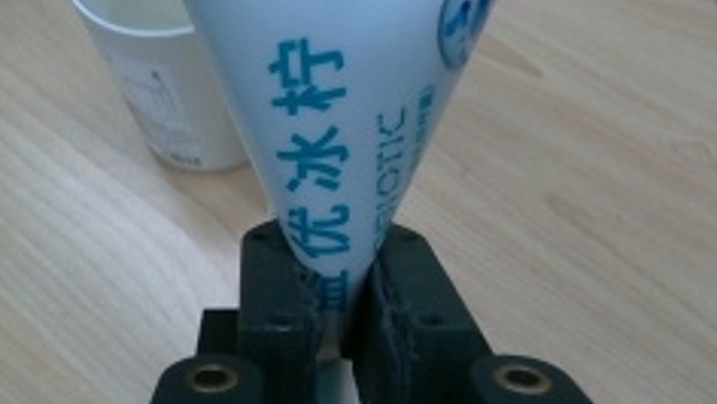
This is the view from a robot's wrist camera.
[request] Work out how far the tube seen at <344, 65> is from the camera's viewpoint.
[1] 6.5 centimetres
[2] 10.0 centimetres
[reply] [1] 6.5 centimetres
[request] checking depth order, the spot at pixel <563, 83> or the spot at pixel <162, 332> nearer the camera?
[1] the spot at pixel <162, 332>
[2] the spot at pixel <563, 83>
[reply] [1] the spot at pixel <162, 332>
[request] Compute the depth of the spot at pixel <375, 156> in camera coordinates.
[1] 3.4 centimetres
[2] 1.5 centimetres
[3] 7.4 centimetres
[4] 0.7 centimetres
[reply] [3] 7.4 centimetres
